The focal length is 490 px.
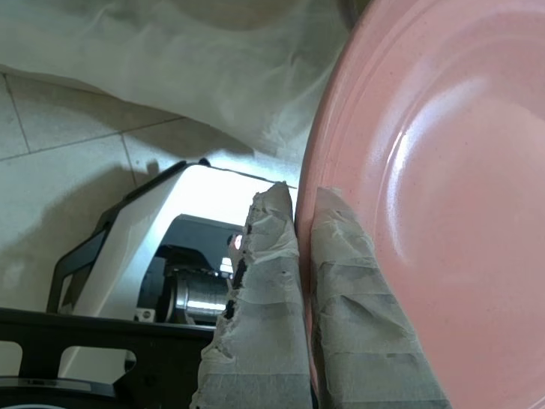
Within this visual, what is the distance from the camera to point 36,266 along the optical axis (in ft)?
3.16

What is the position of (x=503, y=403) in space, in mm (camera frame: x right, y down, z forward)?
(89, 77, 185)

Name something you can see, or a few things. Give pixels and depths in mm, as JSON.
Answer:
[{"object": "pink plate", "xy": [513, 203], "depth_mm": 178}]

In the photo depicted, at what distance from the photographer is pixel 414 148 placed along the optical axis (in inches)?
6.33

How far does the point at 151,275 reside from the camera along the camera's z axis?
842 mm

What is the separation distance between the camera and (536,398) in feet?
0.62

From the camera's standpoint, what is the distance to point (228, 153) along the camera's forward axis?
111.1 centimetres

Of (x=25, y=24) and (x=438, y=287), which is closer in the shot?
(x=438, y=287)

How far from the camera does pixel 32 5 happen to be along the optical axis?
1.735 feet

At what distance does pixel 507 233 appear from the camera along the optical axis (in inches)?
7.06

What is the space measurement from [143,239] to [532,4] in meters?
0.72

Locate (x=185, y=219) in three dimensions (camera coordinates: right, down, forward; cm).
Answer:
(-14.8, 2.6, 83.0)

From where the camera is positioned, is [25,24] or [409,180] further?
[25,24]

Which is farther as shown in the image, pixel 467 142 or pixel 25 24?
pixel 25 24

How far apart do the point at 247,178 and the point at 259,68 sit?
263 mm

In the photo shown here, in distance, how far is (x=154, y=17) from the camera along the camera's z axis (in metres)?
0.58

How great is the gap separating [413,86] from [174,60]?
518 mm

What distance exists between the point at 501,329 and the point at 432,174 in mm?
68
